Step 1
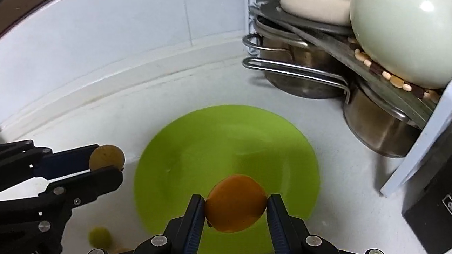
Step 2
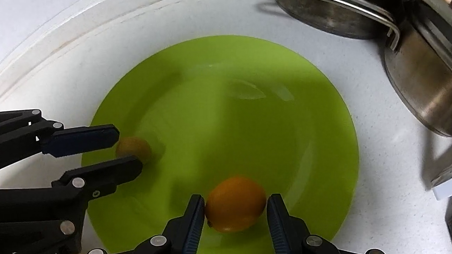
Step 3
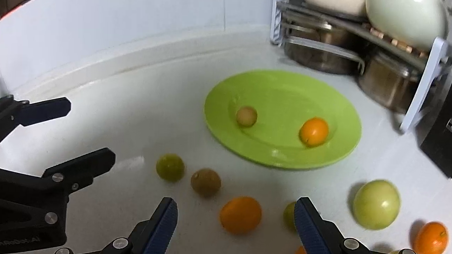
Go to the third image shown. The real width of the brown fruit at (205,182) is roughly 0.029m.
